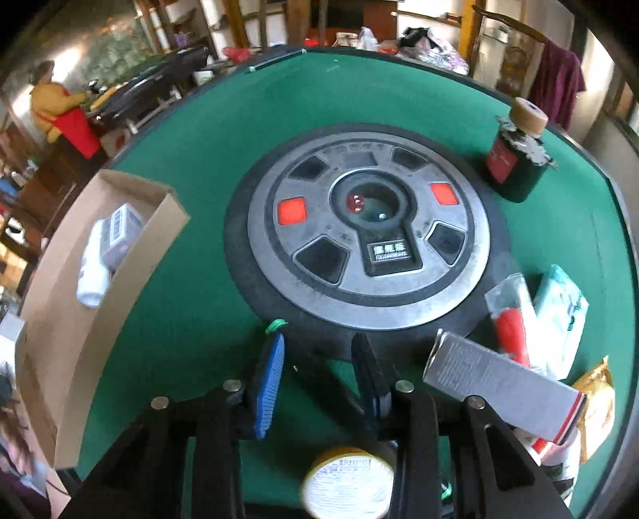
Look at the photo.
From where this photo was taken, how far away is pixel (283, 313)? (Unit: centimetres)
I'd estimate 14.6 cm.
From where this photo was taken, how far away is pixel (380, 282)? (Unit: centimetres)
I'd estimate 14.7 cm.
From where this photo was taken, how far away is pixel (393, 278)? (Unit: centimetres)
I'd estimate 14.7 cm.
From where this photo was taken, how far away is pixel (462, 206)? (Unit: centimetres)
I'd estimate 16.5 cm.
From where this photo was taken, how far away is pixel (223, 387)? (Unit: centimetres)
I'd estimate 7.5 cm.
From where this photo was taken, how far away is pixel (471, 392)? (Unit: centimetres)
I'd estimate 8.2 cm.
